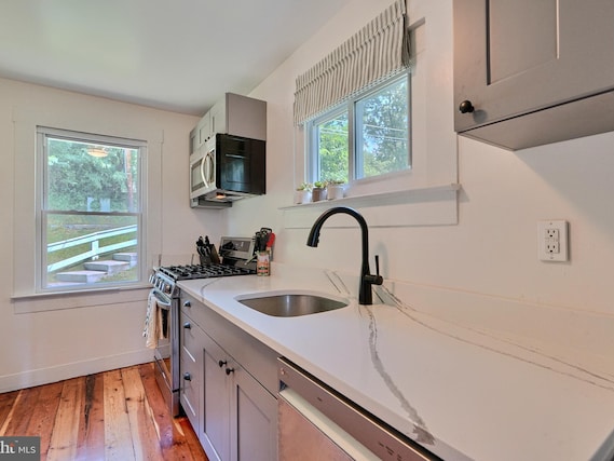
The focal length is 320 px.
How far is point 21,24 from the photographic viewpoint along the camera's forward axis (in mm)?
1900

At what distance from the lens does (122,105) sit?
9.91 feet

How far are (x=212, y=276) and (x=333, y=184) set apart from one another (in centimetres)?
109

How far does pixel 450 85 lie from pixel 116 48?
212cm

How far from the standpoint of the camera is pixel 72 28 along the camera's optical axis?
194cm

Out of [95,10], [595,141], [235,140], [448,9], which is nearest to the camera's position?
[595,141]

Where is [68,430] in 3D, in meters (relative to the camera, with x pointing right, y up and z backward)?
(-1.48, -1.24, -2.03)

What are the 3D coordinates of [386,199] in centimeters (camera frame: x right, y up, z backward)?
(37, 14, -149)

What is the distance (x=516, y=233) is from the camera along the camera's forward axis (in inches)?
40.1

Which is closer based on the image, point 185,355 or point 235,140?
point 185,355

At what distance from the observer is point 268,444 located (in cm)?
103

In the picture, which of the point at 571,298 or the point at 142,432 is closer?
the point at 571,298

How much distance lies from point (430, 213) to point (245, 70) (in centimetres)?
191

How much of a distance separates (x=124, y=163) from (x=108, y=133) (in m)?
0.29

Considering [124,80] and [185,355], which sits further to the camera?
[124,80]

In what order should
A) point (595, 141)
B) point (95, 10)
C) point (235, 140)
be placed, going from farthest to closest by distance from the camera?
point (235, 140), point (95, 10), point (595, 141)

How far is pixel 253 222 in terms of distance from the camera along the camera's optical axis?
111 inches

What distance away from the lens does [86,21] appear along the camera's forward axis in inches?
73.7

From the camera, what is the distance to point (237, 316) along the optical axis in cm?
121

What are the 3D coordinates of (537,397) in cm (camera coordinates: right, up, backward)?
(44, -32, -62)

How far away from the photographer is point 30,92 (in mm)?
2642

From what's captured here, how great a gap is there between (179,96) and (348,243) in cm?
221

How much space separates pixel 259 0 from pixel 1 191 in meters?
2.43
